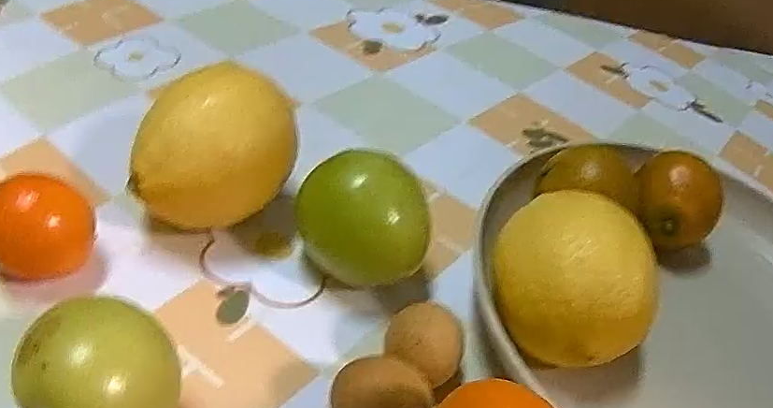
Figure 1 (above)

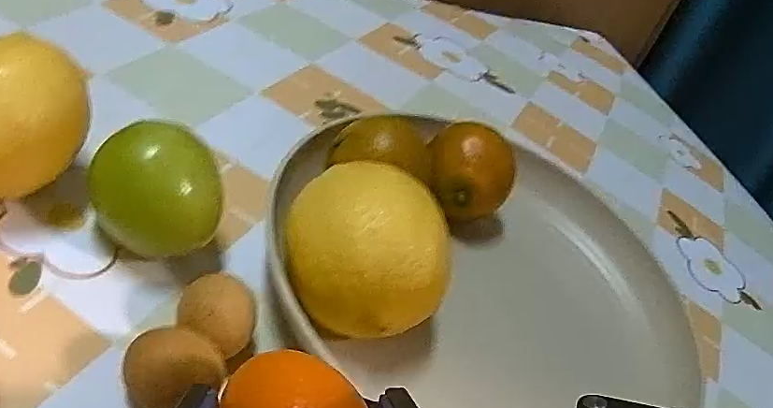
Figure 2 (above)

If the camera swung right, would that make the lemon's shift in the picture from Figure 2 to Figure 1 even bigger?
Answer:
No
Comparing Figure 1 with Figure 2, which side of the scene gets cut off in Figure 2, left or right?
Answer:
Left
